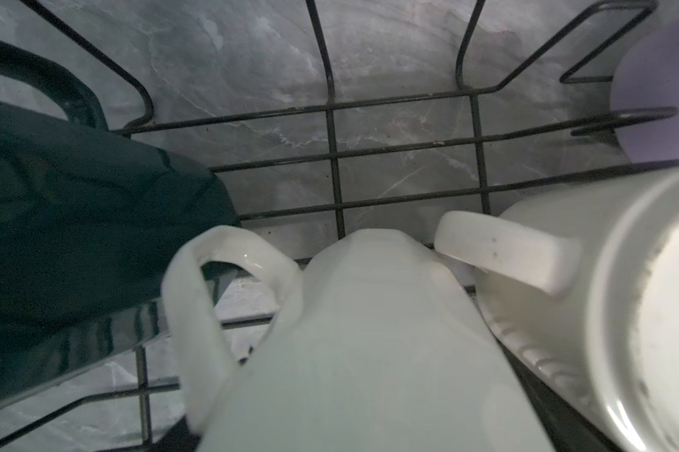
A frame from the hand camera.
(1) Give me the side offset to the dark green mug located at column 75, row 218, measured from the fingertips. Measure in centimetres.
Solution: left 7.8 centimetres
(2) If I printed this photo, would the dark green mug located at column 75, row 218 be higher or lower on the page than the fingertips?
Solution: higher
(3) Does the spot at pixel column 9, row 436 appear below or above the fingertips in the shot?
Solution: below
